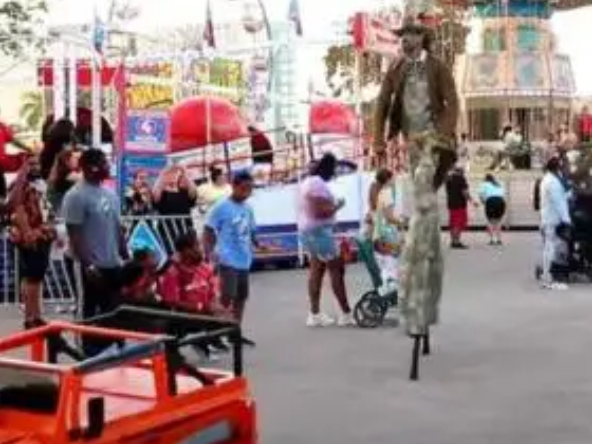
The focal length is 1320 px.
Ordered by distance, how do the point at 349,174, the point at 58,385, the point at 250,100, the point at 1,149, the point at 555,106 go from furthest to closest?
the point at 555,106
the point at 250,100
the point at 349,174
the point at 1,149
the point at 58,385

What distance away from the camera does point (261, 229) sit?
18488mm

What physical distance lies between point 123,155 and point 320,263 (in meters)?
5.38

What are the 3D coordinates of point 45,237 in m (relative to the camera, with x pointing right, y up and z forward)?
(-1.97, -0.12, 10.94)

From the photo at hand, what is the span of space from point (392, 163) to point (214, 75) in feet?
88.3

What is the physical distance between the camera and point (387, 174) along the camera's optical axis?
1346 cm

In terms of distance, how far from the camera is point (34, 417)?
178 inches

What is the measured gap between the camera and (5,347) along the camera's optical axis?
5.18 metres

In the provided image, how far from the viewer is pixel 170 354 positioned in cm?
485

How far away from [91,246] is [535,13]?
32.5m

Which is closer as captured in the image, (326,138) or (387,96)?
(387,96)

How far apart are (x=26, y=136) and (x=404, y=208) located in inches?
698

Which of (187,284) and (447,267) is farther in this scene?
(447,267)

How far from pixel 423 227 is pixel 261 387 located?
1.63 m

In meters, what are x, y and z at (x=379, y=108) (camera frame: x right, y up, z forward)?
(0.61, 0.84, 9.78)

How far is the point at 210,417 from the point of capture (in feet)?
16.1

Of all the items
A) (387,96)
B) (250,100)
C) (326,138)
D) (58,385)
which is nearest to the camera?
(58,385)

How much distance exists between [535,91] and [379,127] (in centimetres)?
3172

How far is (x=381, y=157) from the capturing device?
423 inches

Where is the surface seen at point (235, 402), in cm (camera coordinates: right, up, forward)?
(-22, -67, 504)

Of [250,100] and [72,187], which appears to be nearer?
[72,187]

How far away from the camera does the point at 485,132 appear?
42557 mm

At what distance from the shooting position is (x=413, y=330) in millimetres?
9687
